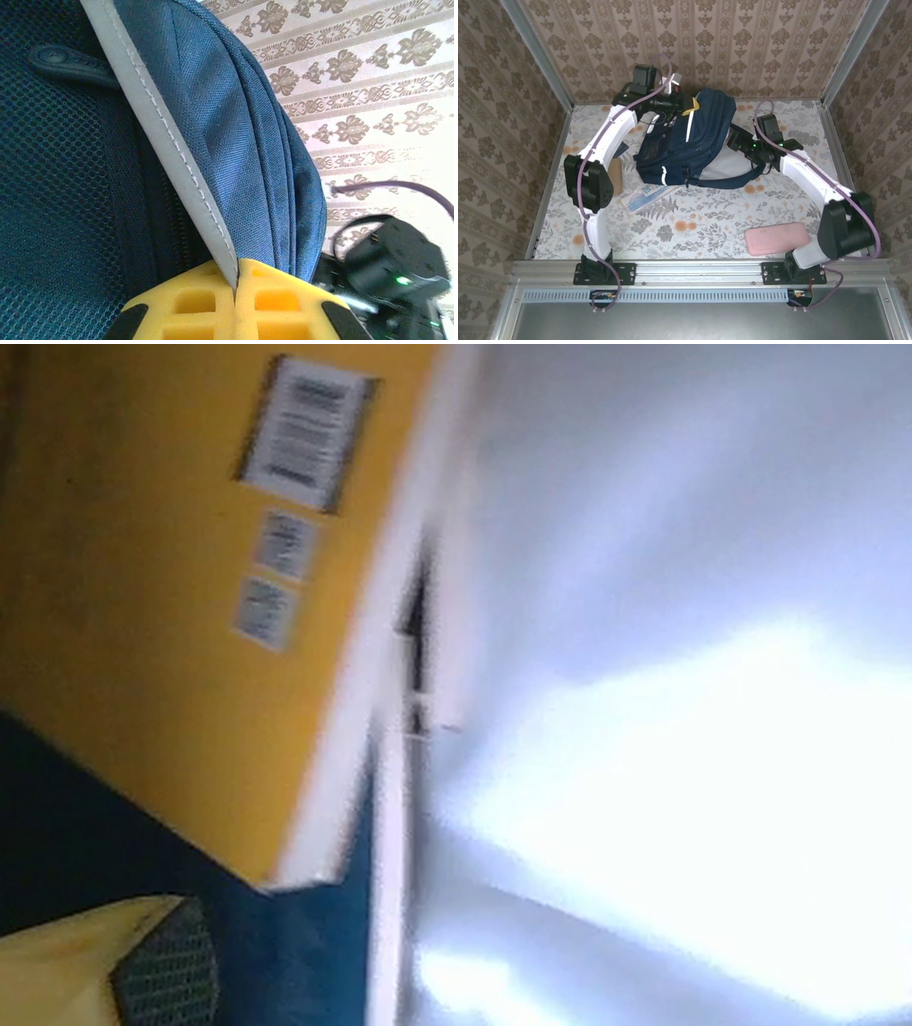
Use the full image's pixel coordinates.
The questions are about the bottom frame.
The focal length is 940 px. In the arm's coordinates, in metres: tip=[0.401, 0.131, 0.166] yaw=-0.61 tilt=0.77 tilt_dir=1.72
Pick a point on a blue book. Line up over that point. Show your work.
Blue book: pixel (295, 962)
Where the gripper would land: (886, 787)
Error right in the picture ≈ -0.145 m
Error up in the picture ≈ -0.050 m
Picture right, in the arm's axes = (cos(yaw), sin(yaw)) = (cos(-0.61), sin(-0.61)) = (0.820, -0.573)
Picture up, in the arm's axes = (-sin(yaw), cos(yaw)) = (0.573, 0.820)
Move = error right * picture right + error up * picture up = -0.145 * (0.820, -0.573) + (-0.050) * (0.573, 0.820) = (-0.148, 0.042) m
Target = tip + move = (0.401, 0.131) + (-0.148, 0.042) = (0.253, 0.173) m
Length of the move = sqrt((-0.148)^2 + 0.042^2) = 0.154 m
Lined up before the move (within 0.02 m)? 0.154 >= 0.02, so no
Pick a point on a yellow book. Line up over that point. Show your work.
Yellow book: pixel (164, 560)
Where the gripper would land: (886, 787)
Error right in the picture ≈ -0.173 m
Error up in the picture ≈ 0.057 m
Picture right, in the arm's axes = (cos(yaw), sin(yaw)) = (cos(-0.61), sin(-0.61)) = (0.820, -0.573)
Picture up, in the arm's axes = (-sin(yaw), cos(yaw)) = (0.573, 0.820)
Move = error right * picture right + error up * picture up = -0.173 * (0.820, -0.573) + 0.057 * (0.573, 0.820) = (-0.109, 0.146) m
Target = tip + move = (0.401, 0.131) + (-0.109, 0.146) = (0.292, 0.277) m
Length of the move = sqrt((-0.109)^2 + 0.146^2) = 0.182 m
Lined up before the move (within 0.02 m)? 0.182 >= 0.02, so no
